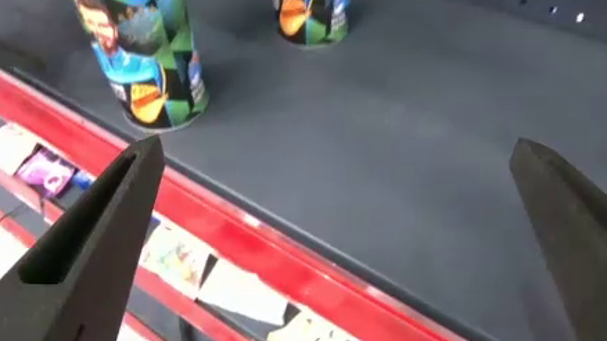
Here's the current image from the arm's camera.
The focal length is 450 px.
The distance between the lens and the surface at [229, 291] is 0.670 meters.
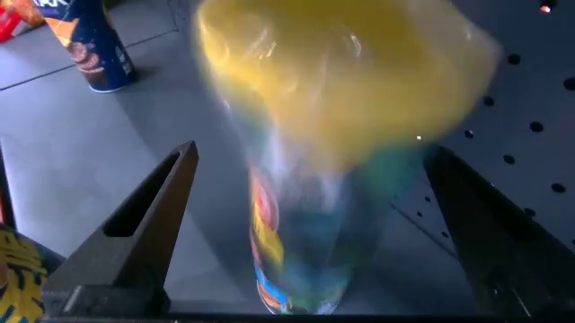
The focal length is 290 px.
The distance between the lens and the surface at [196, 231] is 0.260 meters.
